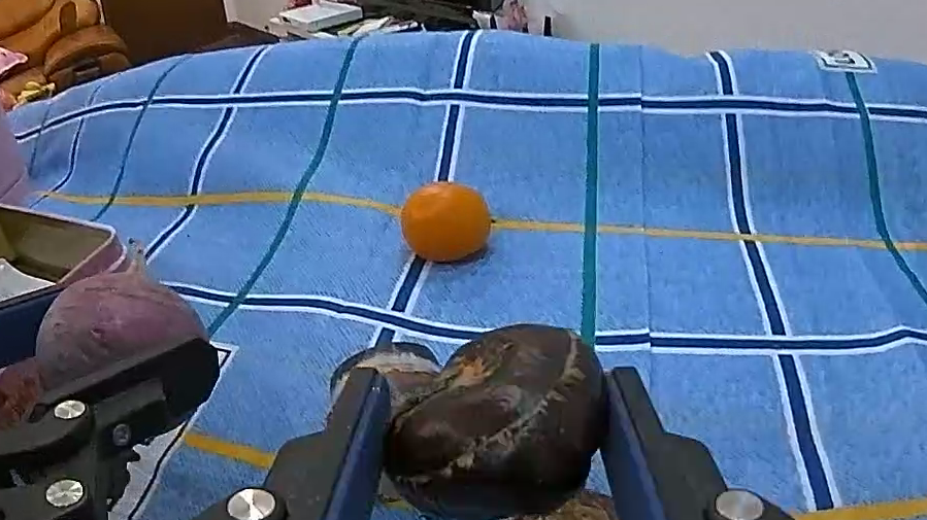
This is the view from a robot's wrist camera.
Is the small orange fruit @ [443, 220] small enough across to fit a 1 inch opening?
(A) Yes
(B) No
B
Given the dark brown fruit @ [501, 439] and the small orange fruit @ [443, 220], return the one closer to the camera.
(A) the small orange fruit
(B) the dark brown fruit
B
